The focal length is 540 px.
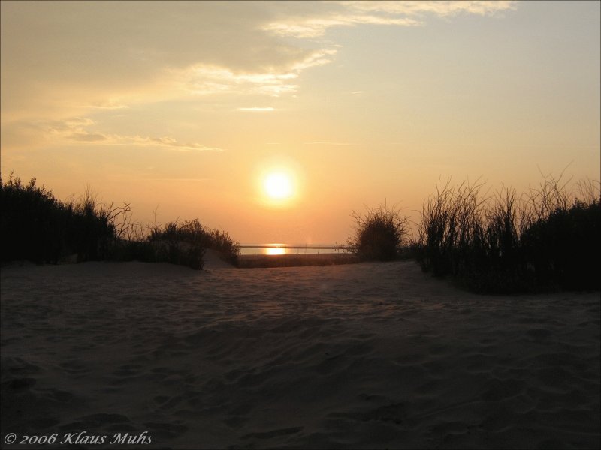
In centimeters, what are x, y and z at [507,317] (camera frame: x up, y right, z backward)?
(-122, 272, -705)

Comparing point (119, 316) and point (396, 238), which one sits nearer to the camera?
point (119, 316)

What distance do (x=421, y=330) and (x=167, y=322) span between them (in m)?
3.97

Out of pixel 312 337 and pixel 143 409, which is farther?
pixel 312 337

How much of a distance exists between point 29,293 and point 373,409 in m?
8.64

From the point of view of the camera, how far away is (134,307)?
31.6ft

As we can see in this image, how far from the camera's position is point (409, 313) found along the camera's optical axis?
785 centimetres

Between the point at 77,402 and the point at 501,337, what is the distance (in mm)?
4621

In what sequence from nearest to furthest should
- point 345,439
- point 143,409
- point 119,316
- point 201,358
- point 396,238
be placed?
point 345,439, point 143,409, point 201,358, point 119,316, point 396,238

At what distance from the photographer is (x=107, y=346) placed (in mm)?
7184

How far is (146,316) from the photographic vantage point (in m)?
8.86

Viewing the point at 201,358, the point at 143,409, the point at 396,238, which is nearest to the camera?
the point at 143,409

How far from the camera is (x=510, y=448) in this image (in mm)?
4191

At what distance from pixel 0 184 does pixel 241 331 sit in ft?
44.9

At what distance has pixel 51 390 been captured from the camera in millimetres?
5559

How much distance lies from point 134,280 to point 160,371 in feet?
24.7

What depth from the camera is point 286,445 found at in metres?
4.39

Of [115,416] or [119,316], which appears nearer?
[115,416]

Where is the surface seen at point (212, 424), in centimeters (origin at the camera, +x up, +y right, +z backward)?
(-183, -81, -493)

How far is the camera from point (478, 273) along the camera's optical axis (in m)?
11.2

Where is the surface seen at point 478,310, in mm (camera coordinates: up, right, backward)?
(-1224, 2561, -7711)

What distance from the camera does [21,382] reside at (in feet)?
18.6

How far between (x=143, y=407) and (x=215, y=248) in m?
17.3
